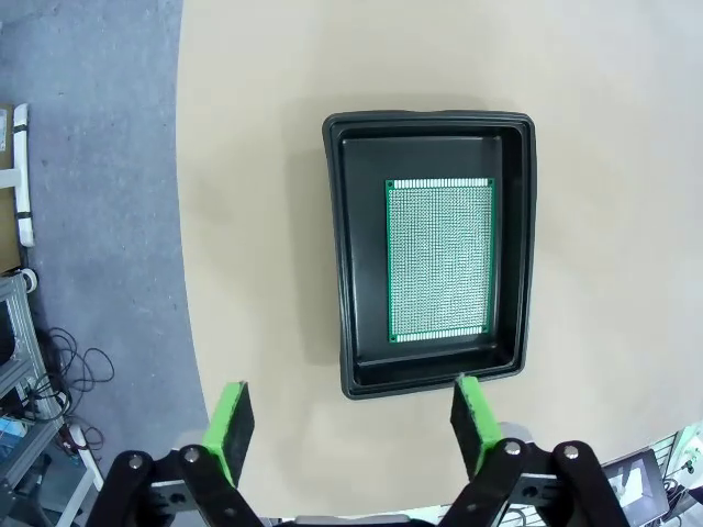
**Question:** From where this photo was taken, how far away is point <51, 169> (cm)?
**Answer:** Looks like 99.5 centimetres.

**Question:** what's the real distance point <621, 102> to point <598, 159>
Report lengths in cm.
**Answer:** About 6.0 centimetres.

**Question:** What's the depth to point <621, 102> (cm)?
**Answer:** The depth is 26.2 centimetres.

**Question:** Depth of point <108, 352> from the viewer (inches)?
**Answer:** Estimated at 46.4 inches.

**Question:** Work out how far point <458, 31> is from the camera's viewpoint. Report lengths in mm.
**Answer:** I'd estimate 239 millimetres.

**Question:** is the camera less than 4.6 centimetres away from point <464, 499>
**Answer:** no

